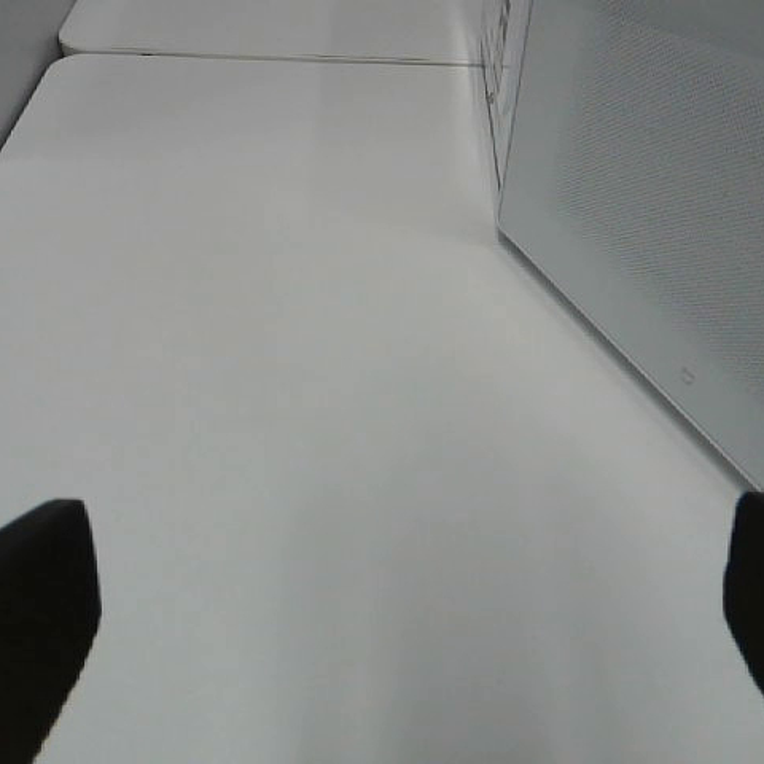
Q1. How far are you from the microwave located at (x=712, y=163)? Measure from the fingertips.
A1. 284 mm

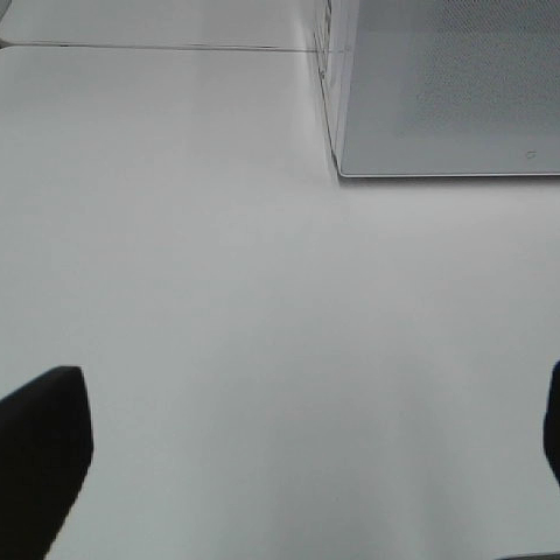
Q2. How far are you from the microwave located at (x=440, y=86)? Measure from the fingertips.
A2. 397 mm

